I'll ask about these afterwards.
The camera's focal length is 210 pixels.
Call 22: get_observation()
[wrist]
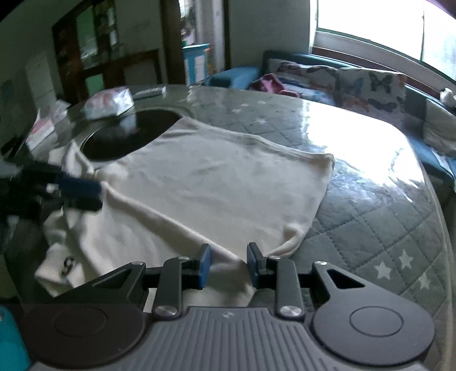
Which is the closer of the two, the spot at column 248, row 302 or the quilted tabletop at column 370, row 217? The spot at column 248, row 302.
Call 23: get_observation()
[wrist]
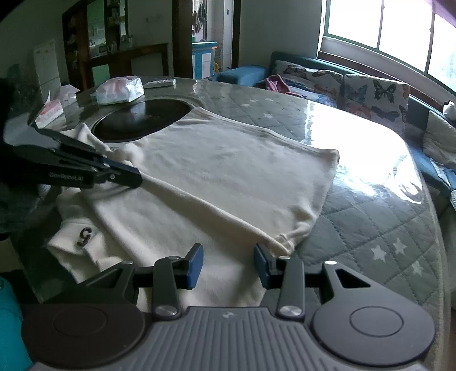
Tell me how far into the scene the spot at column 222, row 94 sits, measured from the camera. 500 mm.
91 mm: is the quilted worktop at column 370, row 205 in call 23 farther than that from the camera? Yes.
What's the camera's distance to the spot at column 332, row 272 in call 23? 71 mm.
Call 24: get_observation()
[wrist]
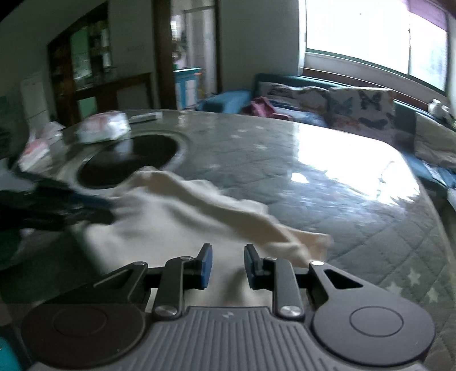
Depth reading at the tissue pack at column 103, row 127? 441 mm.
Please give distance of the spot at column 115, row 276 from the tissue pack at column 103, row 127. 499 mm.
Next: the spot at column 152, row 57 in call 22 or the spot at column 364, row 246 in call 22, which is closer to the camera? The spot at column 364, row 246 in call 22.
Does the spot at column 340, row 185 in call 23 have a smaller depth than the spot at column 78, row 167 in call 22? Yes.
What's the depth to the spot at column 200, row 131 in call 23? 334 mm.
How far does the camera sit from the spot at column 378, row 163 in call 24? 353 mm.
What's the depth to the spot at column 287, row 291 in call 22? 62 mm.
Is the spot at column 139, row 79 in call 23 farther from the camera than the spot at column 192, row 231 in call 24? Yes.
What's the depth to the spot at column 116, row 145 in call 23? 313 mm.
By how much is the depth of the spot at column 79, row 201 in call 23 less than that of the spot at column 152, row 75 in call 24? 1782 mm.
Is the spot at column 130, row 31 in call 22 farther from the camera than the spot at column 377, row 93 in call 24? Yes.
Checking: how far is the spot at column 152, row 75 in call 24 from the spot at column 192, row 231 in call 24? 2409 mm.
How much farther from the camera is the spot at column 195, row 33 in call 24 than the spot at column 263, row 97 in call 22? 2499 mm.
